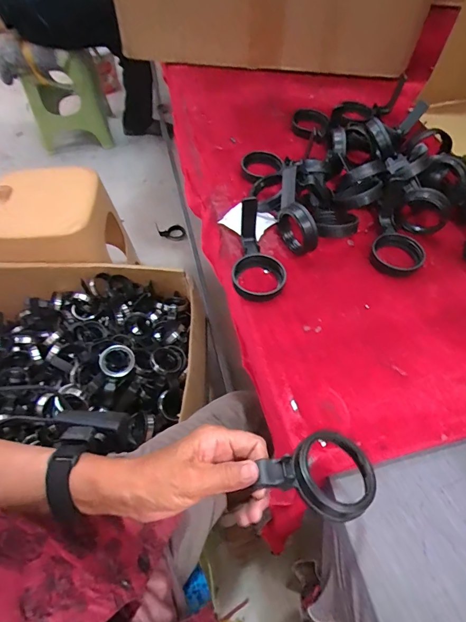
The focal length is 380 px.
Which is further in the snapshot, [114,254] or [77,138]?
[77,138]

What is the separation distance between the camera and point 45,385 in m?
0.950

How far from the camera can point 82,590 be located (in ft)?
0.840

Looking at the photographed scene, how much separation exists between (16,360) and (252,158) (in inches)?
29.86

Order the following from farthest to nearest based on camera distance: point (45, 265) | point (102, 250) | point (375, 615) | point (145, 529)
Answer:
point (102, 250), point (45, 265), point (145, 529), point (375, 615)

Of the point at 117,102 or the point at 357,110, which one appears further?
the point at 117,102

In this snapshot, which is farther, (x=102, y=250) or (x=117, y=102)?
(x=117, y=102)

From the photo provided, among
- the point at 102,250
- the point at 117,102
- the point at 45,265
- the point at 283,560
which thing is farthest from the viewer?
the point at 117,102

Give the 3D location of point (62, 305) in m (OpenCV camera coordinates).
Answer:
(-0.480, -0.014, 1.061)

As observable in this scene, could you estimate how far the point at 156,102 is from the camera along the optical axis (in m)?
1.743

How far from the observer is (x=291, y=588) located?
880 millimetres

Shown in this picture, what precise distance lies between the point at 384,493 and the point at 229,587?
710mm

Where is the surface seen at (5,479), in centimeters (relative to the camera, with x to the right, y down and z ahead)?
(-20.9, 15.5, 34.6)

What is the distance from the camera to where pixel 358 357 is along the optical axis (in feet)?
1.492

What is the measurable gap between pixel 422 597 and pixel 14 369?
93.9 centimetres

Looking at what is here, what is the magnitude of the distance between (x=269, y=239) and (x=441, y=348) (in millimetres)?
271

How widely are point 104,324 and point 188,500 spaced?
81.0 cm

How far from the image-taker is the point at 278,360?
0.450 meters

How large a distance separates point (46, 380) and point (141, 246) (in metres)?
0.746

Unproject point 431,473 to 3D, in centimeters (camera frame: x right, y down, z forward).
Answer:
(21.1, 17.2, 40.0)

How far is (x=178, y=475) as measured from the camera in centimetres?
30.4

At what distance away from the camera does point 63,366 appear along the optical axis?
2.970ft

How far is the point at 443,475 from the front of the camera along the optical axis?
399 mm
